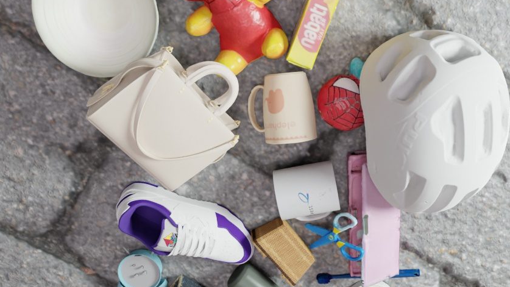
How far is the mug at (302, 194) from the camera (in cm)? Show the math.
Edges: (275, 198), (336, 187)
Actual span ~ 10.4 cm
Span in pixels = sqrt((336 - 275)**2 + (198 - 187)**2) = 62 px
Focal length ~ 560 px
Depth = focal length * actual span / span in pixels = 560 * 10.4 / 62 = 93.9 cm
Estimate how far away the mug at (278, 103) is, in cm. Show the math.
Edges: (282, 72), (282, 144)
Actual span ~ 11.2 cm
Span in pixels = 144 - 72 = 72 px
Depth = focal length * actual span / span in pixels = 560 * 11.2 / 72 = 87.1 cm
